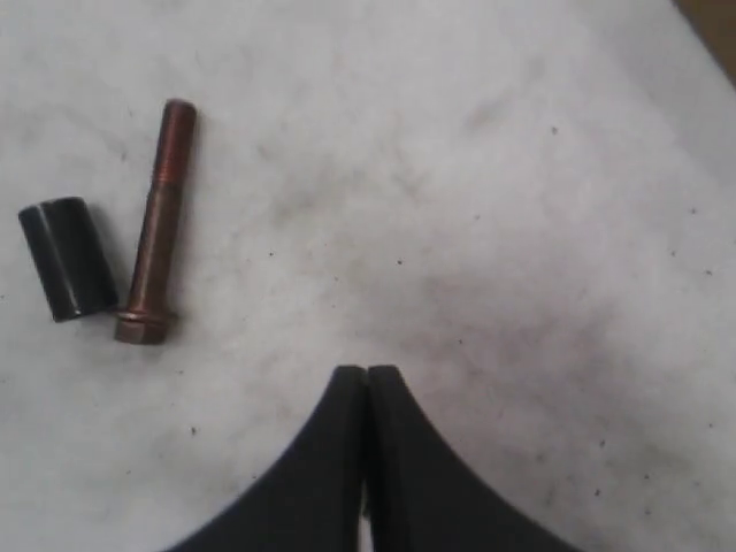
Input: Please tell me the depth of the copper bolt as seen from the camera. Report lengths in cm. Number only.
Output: 17.1
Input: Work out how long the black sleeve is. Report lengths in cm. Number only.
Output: 3.5
